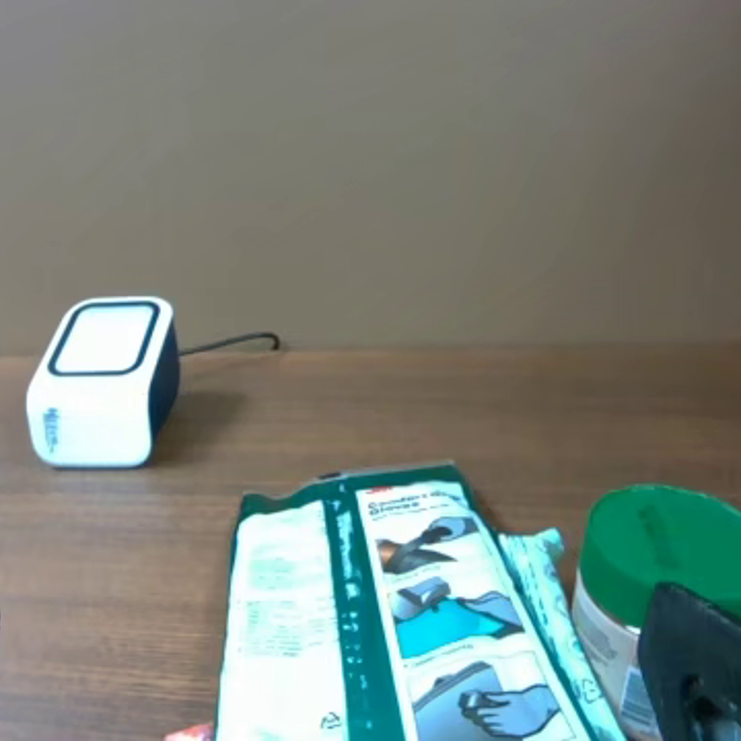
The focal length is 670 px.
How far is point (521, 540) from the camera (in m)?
0.323
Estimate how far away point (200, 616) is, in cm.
34.4
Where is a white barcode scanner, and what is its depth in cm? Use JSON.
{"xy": [103, 390], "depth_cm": 45.7}
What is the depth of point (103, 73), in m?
0.549
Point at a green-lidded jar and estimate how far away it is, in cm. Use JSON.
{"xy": [665, 534], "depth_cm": 25.5}
